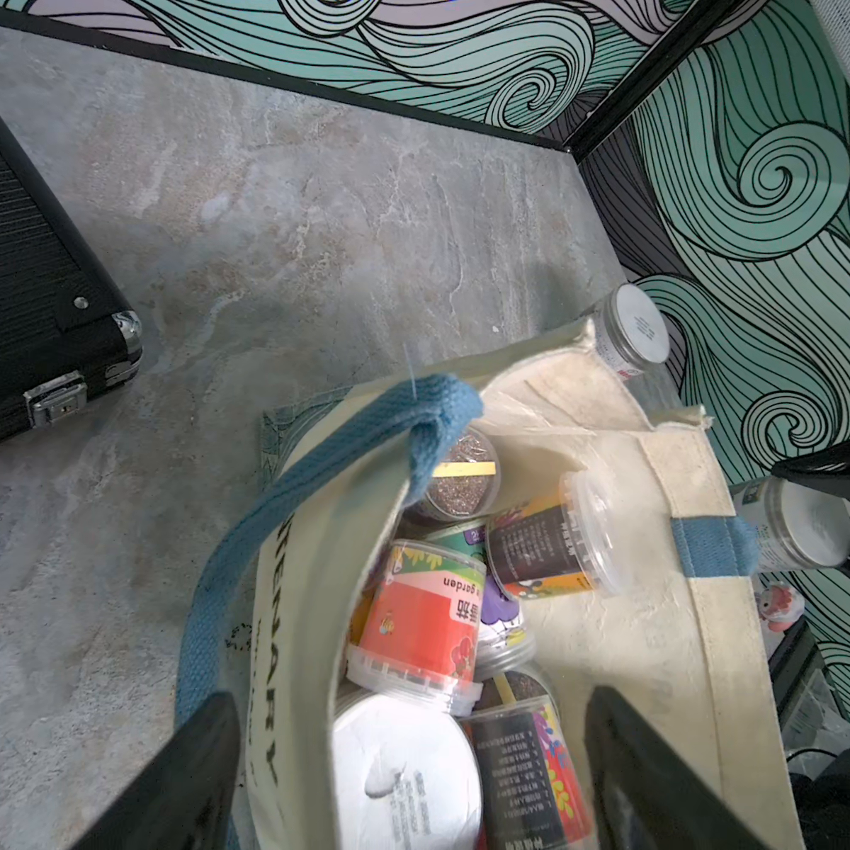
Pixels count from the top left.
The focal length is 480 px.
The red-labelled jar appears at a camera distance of 233 millimetres.
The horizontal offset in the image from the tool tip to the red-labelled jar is 5 millimetres right.
